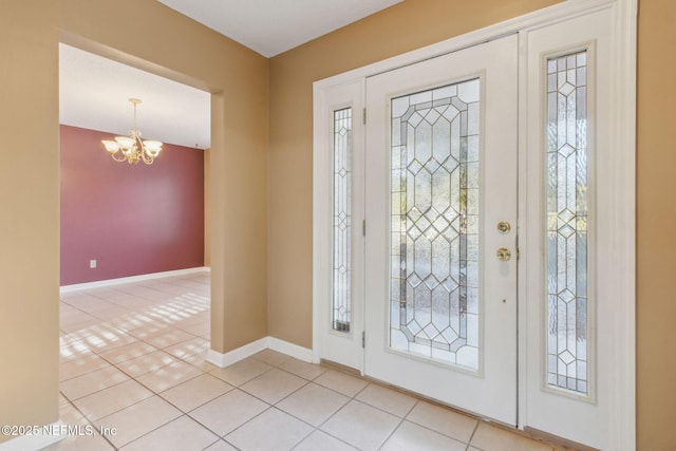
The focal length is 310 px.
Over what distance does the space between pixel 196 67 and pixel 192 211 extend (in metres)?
4.86

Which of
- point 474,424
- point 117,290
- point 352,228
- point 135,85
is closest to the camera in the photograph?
point 474,424

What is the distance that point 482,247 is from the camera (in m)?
1.81

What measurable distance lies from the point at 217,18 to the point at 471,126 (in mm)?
1919

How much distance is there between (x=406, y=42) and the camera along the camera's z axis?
206 cm

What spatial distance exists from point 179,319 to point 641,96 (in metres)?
4.27

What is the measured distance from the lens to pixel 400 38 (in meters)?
2.08

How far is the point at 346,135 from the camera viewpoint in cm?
238

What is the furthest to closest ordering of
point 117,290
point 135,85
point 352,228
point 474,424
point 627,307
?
point 117,290
point 135,85
point 352,228
point 474,424
point 627,307

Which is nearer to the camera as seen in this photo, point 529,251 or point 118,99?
point 529,251

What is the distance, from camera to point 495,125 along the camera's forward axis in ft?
5.74

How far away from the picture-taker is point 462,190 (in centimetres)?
187

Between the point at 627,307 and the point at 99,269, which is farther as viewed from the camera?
the point at 99,269

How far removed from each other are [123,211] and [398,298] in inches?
217

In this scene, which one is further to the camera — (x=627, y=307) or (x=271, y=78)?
(x=271, y=78)

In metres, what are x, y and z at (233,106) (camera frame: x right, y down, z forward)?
(-0.85, -0.97, 2.53)

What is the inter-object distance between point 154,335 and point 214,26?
2.87 meters

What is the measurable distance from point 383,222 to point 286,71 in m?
1.60

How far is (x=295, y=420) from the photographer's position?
1.81 metres

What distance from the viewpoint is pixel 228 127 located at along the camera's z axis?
8.16ft

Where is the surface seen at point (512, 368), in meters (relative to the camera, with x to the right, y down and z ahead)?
(0.96, 0.79, 1.72)

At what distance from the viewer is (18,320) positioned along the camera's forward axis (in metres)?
1.55

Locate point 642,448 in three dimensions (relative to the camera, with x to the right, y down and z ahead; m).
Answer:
(1.40, 1.03, 1.43)
